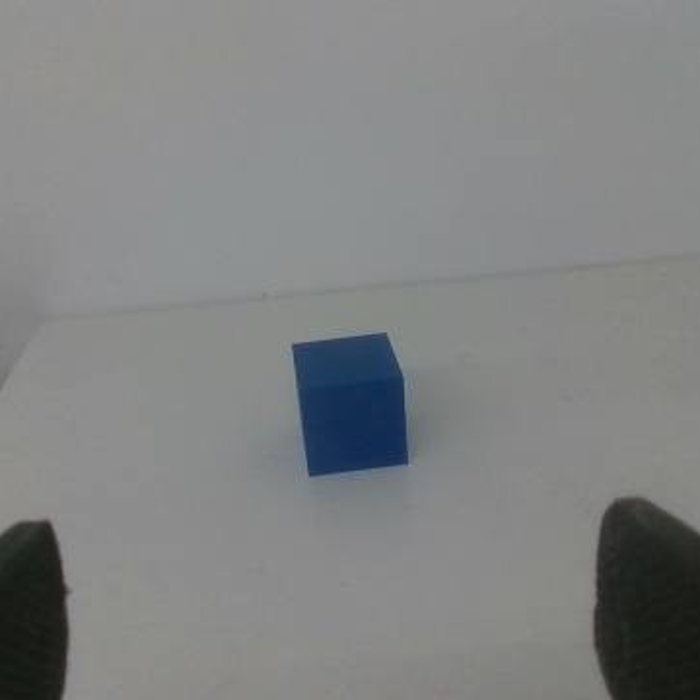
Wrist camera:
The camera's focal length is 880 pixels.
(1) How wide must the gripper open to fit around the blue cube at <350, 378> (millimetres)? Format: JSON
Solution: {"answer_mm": 50}
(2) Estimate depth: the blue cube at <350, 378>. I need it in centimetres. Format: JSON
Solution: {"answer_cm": 41.5}
